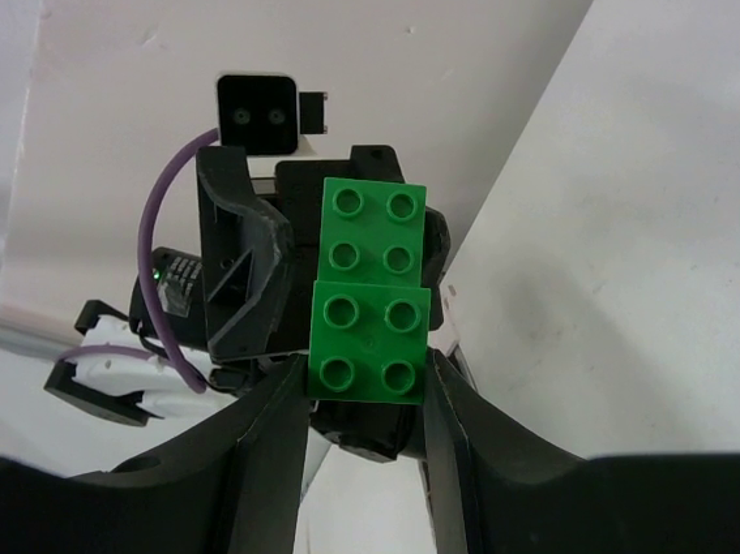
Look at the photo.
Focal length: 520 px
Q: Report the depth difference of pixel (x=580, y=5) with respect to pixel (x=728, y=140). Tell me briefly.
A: Looks like 0.307 m.
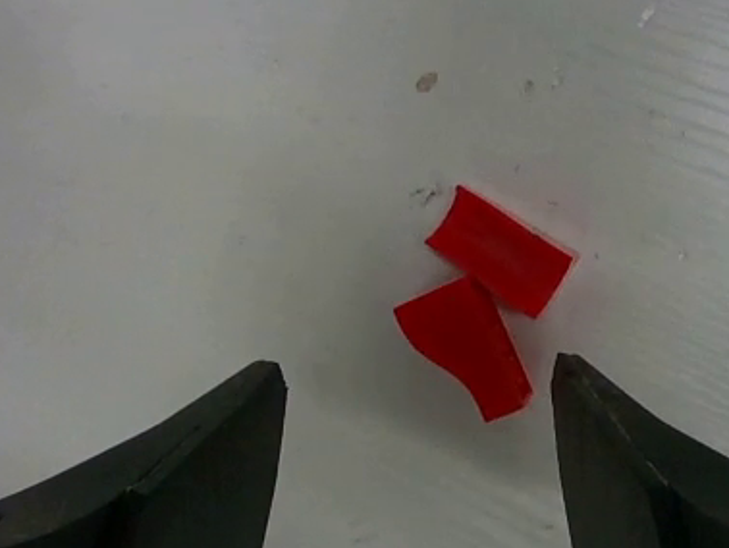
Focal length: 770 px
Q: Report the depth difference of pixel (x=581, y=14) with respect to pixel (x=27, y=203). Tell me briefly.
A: Looks like -0.055 m.
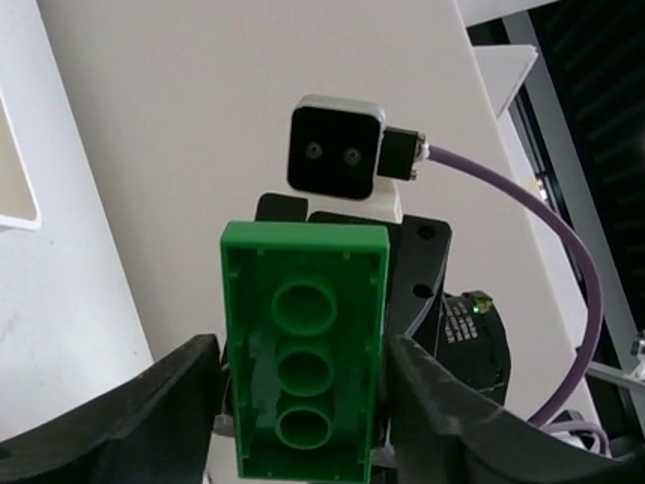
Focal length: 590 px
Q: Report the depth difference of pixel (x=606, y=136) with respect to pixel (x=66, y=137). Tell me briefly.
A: Looks like 2.638 m.
